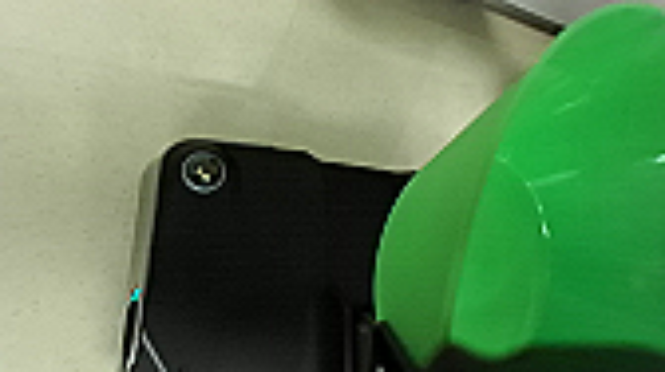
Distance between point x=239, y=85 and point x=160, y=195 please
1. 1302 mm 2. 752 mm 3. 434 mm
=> 3. 434 mm
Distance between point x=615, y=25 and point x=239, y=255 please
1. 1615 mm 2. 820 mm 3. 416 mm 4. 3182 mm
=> 3. 416 mm
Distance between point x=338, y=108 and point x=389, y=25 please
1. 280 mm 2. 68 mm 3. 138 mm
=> 1. 280 mm
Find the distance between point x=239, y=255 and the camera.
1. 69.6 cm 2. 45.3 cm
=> 2. 45.3 cm
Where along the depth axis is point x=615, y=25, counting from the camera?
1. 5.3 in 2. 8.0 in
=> 1. 5.3 in
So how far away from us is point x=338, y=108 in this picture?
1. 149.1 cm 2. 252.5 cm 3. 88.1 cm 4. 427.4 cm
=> 3. 88.1 cm
